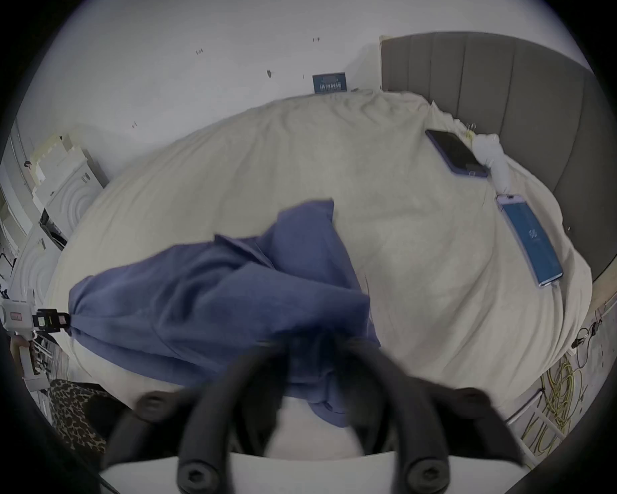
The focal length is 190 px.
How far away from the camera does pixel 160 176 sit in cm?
44.6

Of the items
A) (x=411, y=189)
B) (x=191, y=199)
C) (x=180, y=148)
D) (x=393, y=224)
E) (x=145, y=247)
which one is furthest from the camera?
(x=180, y=148)

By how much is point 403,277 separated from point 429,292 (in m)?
0.03

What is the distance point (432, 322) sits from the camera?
134mm

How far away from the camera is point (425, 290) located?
5.99 inches

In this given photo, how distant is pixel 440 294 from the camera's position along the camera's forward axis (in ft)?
0.48

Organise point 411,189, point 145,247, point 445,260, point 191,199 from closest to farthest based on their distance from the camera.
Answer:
point 445,260, point 411,189, point 145,247, point 191,199

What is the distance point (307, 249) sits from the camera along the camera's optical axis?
0.612ft

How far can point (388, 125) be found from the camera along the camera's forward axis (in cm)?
34.8

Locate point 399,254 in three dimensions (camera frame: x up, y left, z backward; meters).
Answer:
(-0.007, -0.092, -0.179)

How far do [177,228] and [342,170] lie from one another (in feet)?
0.93

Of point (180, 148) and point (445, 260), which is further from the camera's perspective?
point (180, 148)

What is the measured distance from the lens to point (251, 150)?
0.38m

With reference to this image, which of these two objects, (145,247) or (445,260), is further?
(145,247)

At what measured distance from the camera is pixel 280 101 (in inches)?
31.10

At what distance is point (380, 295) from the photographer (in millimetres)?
160

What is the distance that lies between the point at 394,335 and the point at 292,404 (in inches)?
4.07

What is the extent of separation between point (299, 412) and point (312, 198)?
240mm

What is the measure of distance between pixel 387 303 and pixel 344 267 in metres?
0.05

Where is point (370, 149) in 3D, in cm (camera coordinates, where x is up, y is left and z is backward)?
(17.4, -10.9, -29.8)

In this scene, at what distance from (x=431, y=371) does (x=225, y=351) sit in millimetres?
176

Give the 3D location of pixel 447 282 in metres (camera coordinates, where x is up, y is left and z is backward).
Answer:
(-0.034, -0.135, -0.150)

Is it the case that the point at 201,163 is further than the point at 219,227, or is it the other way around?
the point at 201,163
